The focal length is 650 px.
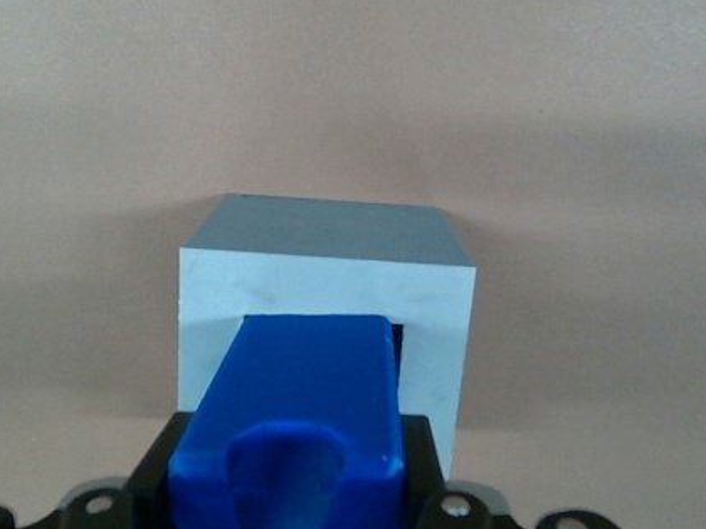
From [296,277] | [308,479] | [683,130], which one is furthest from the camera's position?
[683,130]

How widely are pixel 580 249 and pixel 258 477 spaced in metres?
0.20

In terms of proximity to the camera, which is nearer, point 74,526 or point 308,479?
point 74,526

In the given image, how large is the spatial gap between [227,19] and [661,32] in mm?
175

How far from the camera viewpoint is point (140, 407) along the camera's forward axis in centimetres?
29.7

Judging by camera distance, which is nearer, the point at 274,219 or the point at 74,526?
the point at 74,526

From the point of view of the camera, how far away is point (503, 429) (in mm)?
307

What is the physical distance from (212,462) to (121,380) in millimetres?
187

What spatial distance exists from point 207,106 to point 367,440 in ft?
0.56

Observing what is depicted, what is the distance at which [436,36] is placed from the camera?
25.3 centimetres

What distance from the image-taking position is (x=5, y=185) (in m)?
0.26

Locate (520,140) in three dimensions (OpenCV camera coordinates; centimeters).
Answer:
(7.0, -5.2, 26.7)

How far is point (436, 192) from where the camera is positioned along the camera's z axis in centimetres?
27.2

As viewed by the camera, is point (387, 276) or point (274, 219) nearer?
point (387, 276)

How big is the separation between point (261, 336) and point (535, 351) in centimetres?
15.9

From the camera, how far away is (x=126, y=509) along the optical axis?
0.11 m

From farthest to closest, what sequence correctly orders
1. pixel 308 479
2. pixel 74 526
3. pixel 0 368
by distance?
1. pixel 0 368
2. pixel 308 479
3. pixel 74 526

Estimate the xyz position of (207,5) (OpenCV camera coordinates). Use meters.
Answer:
(-0.057, -0.101, 0.246)

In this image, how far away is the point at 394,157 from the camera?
0.27 m

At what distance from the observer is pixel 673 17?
0.833 ft

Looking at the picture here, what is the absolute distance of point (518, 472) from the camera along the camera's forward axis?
315 millimetres

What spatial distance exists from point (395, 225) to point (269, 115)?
7.0cm

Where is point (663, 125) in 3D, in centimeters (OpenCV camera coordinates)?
(13.0, -5.9, 26.7)
